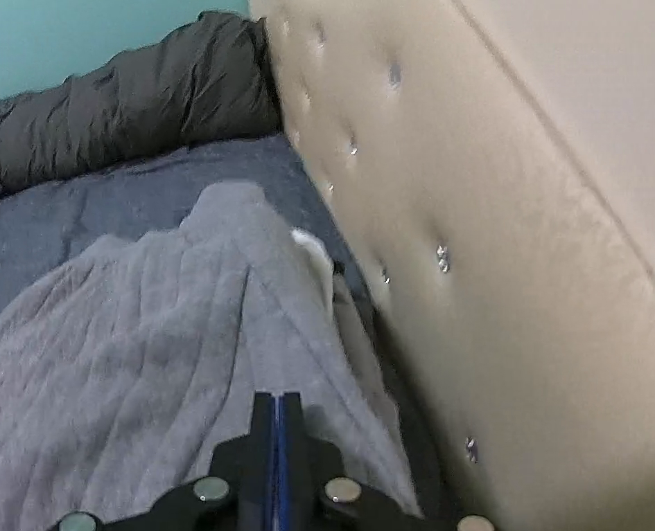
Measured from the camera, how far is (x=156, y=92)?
714 millimetres

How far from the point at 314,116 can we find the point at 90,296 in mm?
429

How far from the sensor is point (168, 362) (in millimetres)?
165

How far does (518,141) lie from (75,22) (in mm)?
1205

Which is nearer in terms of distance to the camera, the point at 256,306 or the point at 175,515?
the point at 175,515

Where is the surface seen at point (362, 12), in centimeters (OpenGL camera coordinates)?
(3.6, 22.1, -32.4)

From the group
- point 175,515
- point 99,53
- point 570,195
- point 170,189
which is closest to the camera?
point 175,515

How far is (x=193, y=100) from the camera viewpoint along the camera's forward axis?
72.9 cm

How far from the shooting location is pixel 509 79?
7.42 inches

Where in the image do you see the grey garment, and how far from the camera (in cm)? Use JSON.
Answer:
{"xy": [139, 347], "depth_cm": 16.8}

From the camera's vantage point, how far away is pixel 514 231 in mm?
204

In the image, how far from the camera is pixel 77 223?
2.169 ft

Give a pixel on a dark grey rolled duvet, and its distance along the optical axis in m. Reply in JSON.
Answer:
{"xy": [111, 98], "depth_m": 0.729}

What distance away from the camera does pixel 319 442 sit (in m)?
0.104

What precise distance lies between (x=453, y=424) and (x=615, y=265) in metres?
0.201

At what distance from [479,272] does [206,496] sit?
8.20 inches

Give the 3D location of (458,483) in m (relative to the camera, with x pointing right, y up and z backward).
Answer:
(0.110, -0.172, -0.301)

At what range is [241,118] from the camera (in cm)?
76.5

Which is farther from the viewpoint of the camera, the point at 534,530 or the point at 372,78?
the point at 372,78
